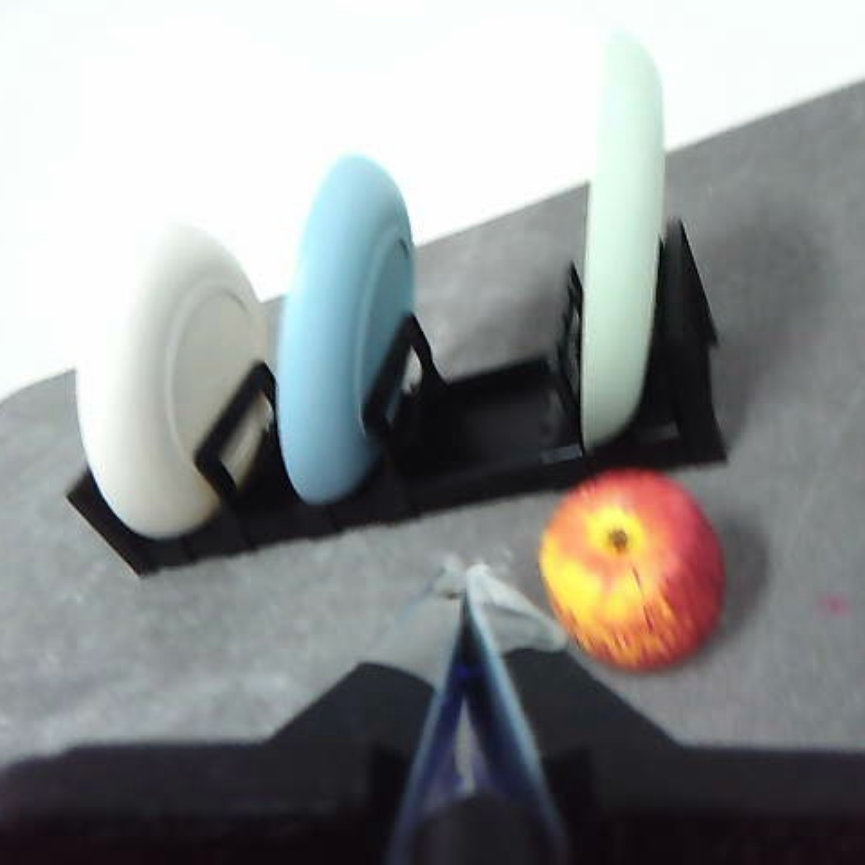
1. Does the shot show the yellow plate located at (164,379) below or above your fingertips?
In the shot, the yellow plate located at (164,379) is above the fingertips.
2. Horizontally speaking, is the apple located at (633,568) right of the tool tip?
Yes.
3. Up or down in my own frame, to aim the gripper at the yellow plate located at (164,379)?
You'd move down.
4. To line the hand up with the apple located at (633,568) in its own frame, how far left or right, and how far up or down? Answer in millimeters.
Go 62mm right and 85mm down.
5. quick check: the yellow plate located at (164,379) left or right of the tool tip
Should be left.
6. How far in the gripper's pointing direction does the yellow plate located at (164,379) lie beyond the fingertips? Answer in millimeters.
331mm more.
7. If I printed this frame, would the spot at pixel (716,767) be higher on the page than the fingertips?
No.
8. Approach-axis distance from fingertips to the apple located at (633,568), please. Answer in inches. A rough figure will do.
Approximately 6in.
